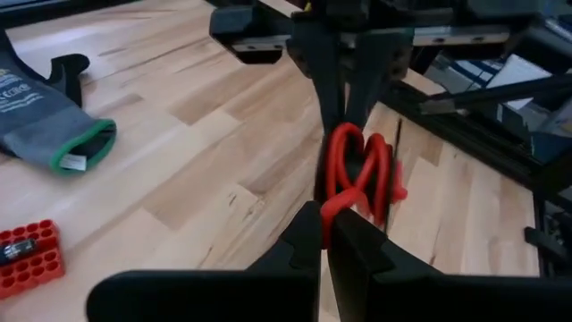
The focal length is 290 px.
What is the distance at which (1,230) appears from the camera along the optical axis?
22.6 cm

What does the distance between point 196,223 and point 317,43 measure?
19.6 cm

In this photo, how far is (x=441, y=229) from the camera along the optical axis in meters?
0.355

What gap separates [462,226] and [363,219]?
35.4 centimetres

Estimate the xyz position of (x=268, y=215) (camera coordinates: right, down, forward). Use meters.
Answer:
(-0.021, 0.053, 0.301)

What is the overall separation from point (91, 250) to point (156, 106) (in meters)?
0.187

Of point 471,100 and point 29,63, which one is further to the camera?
point 471,100

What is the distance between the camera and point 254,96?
42.2 cm

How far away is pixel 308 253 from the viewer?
0.065m

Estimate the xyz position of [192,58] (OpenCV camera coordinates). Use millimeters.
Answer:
(-147, -161, 439)

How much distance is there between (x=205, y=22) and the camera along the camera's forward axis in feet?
1.700

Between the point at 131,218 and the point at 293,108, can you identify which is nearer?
the point at 131,218

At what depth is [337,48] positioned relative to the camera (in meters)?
0.172

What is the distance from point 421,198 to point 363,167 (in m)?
0.285

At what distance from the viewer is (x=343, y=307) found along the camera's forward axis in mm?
77

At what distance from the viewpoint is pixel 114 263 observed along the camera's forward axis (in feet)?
0.766

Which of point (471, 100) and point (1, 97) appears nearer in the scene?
point (1, 97)
